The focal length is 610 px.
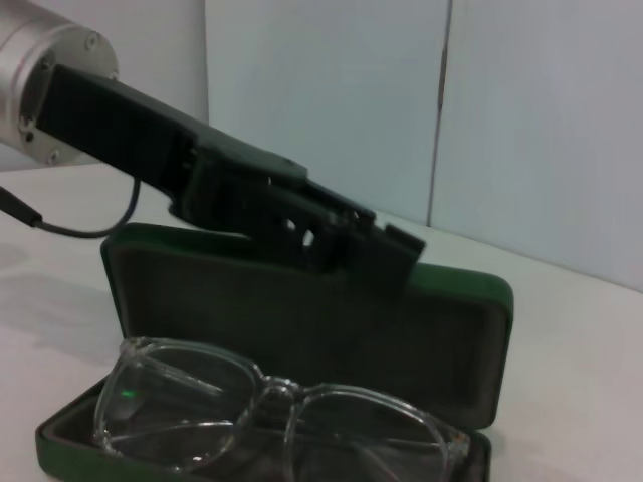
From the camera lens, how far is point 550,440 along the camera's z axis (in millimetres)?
274

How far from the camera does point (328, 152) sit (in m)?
0.659

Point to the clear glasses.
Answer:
[261,417]

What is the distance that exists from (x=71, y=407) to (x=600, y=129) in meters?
0.384

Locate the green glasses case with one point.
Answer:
[301,331]

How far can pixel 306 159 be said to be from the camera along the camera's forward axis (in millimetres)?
686

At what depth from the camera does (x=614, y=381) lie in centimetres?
32.8

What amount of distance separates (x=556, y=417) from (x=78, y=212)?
43.7 cm

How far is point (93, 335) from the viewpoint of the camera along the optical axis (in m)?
0.336

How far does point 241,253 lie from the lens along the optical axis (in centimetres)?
24.4

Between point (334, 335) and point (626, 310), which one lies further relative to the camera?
point (626, 310)

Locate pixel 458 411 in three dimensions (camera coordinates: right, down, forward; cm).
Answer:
(5.4, 7.0, 25.4)

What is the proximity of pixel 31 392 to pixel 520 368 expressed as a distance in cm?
24.8

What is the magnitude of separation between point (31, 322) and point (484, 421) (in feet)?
0.829

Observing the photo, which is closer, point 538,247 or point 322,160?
point 538,247

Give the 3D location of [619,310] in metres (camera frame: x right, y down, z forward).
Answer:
(0.196, 0.046, 0.414)

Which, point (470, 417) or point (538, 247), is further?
point (538, 247)

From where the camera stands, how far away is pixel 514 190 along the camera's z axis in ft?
1.642

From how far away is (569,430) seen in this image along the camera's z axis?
0.927 feet
